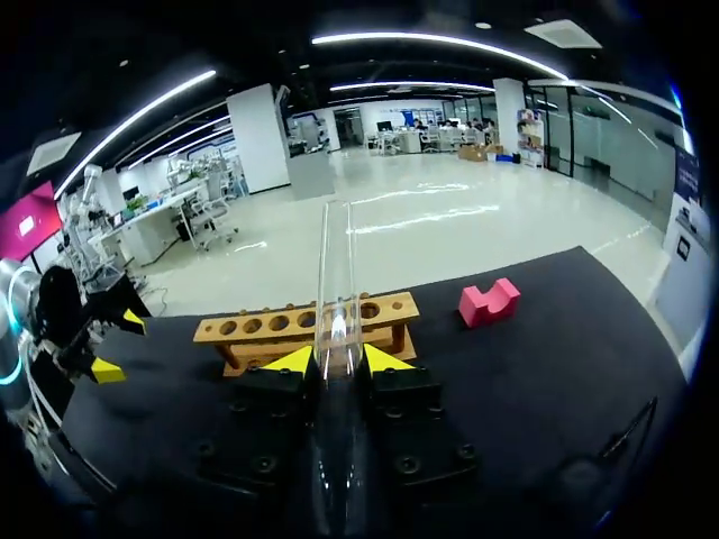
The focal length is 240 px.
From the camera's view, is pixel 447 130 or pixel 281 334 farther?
pixel 447 130

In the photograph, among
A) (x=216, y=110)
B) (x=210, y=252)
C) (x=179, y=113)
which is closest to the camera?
(x=210, y=252)

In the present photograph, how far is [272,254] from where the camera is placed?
90.91 inches

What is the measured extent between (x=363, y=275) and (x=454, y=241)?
945mm

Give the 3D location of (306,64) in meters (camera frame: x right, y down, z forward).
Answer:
(-0.725, -3.691, 3.266)

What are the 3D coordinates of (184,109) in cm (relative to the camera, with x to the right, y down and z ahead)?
(-339.8, -323.1, 339.4)

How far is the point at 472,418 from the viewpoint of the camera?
0.570ft

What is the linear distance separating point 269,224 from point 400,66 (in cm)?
458.0

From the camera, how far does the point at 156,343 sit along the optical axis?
31.2 centimetres

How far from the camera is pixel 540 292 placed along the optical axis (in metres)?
0.294

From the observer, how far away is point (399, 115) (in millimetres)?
5560

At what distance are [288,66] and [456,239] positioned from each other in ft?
13.480

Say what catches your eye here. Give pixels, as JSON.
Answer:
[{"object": "test tube", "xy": [337, 281]}]

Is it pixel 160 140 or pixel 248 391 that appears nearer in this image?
pixel 248 391

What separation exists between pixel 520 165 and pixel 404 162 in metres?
3.020

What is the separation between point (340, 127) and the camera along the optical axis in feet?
18.663

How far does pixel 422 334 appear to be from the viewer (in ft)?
0.934

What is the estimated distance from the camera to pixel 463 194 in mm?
3009
